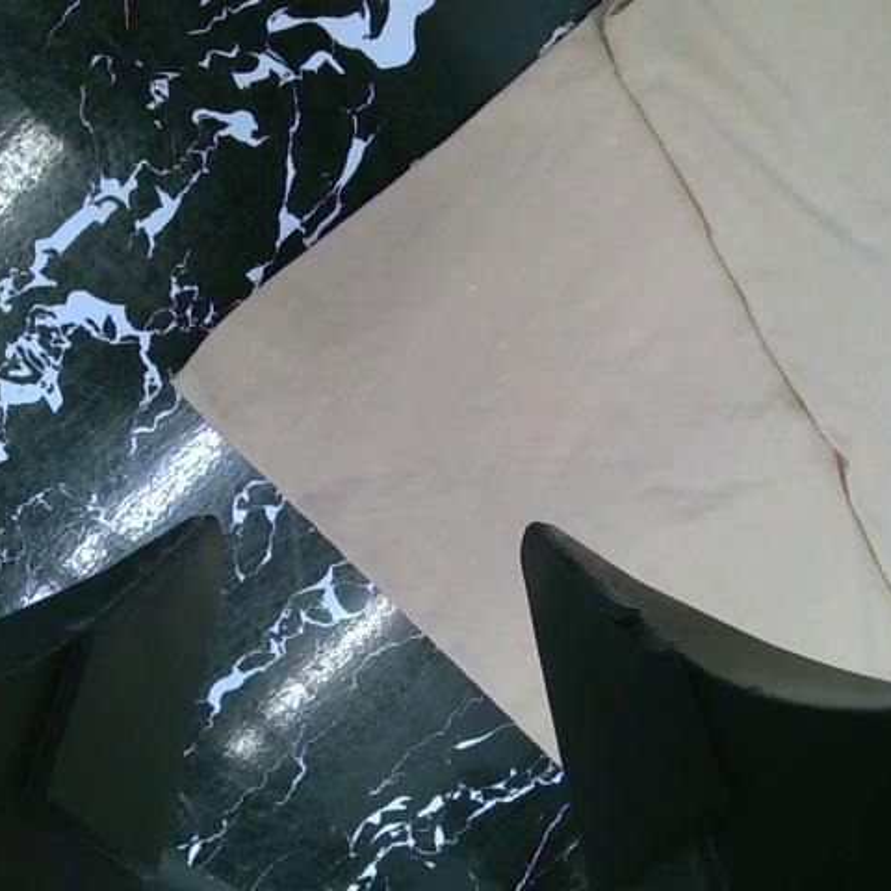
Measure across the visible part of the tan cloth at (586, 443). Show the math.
Physical size ~ 19.9 cm
Endpoints: (358, 567), (765, 348)
Size in pixels = sqrt((765 - 358)**2 + (567 - 348)**2) = 462 px
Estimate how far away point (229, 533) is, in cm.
27.6
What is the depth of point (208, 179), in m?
0.237
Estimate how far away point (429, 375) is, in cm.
27.6
